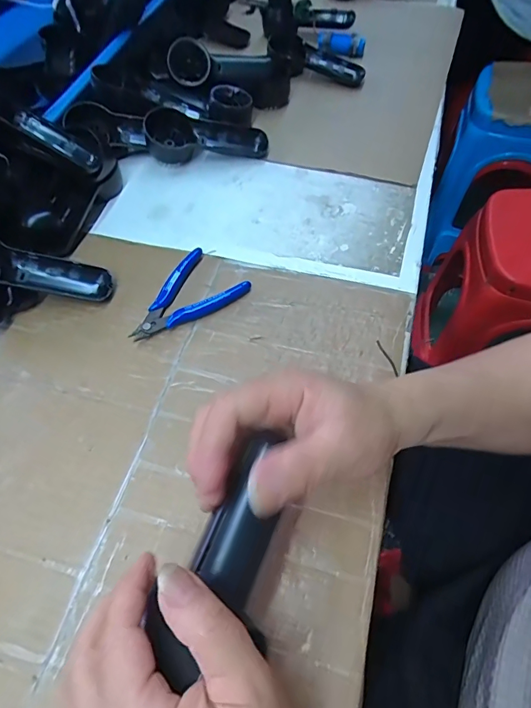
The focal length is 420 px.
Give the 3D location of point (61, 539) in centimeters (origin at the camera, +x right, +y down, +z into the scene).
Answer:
(-15.1, 13.7, 30.9)

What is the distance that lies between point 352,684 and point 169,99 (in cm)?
63.7

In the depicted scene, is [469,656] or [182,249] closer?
[469,656]

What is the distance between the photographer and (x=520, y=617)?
27.2cm

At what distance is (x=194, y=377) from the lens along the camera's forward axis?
37.7cm

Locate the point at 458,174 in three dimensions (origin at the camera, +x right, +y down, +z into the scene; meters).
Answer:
(0.539, -0.500, 1.165)

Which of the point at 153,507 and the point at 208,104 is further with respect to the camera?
the point at 208,104

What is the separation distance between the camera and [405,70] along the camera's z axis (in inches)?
26.69

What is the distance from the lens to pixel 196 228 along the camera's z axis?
482 millimetres

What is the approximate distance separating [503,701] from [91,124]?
0.680 metres

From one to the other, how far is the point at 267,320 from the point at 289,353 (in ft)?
0.141

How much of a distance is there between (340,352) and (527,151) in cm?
101.5

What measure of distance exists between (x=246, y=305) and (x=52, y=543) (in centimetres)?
25.6

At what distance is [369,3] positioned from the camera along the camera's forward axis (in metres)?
0.745

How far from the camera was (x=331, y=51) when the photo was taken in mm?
641

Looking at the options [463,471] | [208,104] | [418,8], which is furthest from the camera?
[418,8]

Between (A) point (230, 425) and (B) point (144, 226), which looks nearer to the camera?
(A) point (230, 425)

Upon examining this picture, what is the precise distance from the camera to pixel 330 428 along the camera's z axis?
0.217 meters

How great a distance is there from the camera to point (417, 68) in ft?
2.232

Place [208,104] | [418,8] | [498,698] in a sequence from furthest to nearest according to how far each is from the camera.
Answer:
1. [418,8]
2. [208,104]
3. [498,698]

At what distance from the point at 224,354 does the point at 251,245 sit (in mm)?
143

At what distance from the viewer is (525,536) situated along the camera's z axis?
0.368m

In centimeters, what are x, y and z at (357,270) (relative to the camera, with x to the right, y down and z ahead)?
(9.6, -8.7, 43.4)
